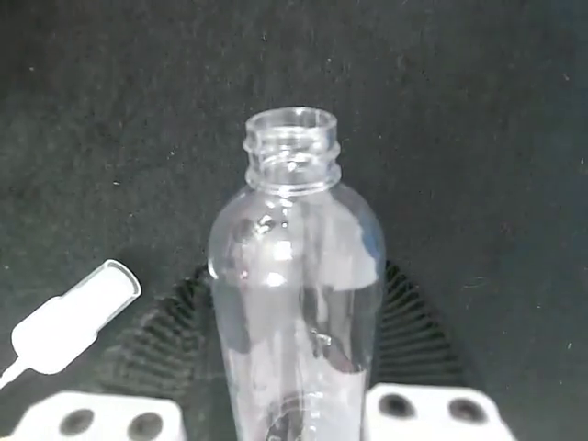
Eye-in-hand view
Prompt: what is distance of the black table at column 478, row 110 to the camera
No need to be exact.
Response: 0.17 m

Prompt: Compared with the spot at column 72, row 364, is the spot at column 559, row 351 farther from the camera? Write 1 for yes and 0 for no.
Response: 1

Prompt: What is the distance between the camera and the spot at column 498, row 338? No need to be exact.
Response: 0.20 m

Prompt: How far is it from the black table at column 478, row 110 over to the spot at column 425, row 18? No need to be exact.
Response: 0.04 m

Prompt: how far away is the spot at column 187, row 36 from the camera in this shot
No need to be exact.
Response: 0.15 m

